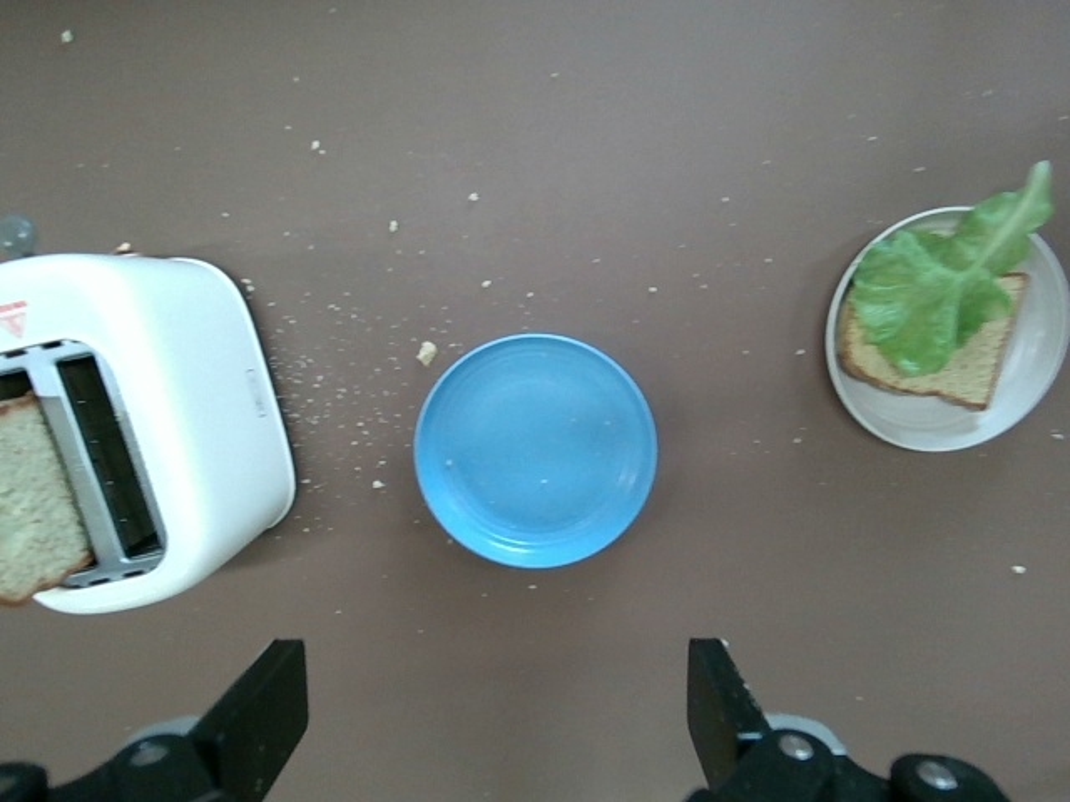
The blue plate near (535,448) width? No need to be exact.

~0.20 meters

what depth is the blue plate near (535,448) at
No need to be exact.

~0.55 meters

